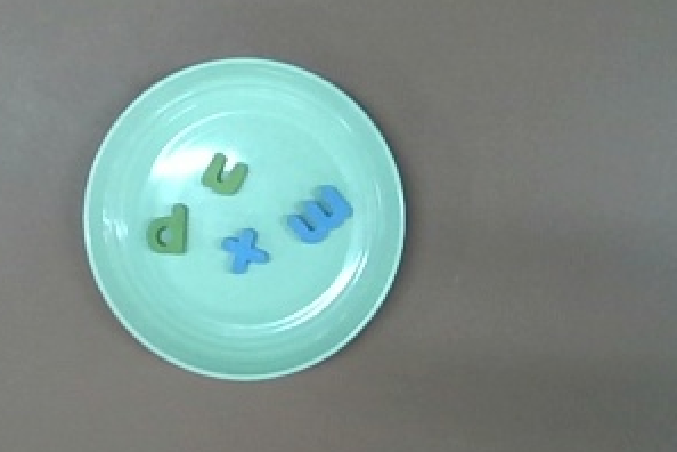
Operator: What does the round pale mint-green plate at (224, 313) measure across (cm)? Just the number.
Robot: 20.0
